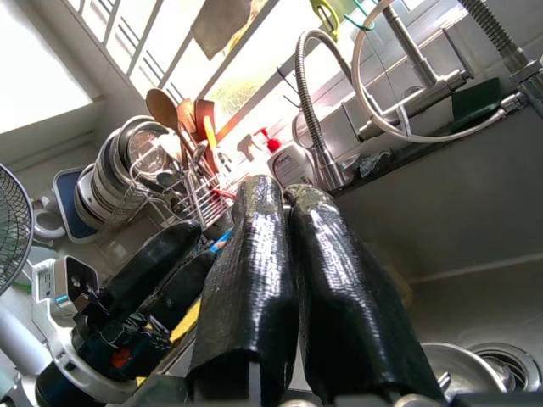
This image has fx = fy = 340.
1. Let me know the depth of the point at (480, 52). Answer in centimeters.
That's 45.2 centimeters.
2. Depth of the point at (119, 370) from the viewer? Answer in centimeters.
Its depth is about 20.4 centimeters.
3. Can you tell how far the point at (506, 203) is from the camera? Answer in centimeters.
Depth: 47.9 centimeters.
